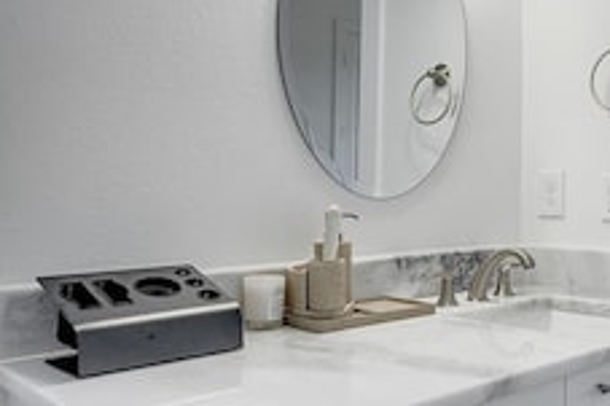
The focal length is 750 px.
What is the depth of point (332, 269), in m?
1.43
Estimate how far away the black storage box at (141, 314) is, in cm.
112.3
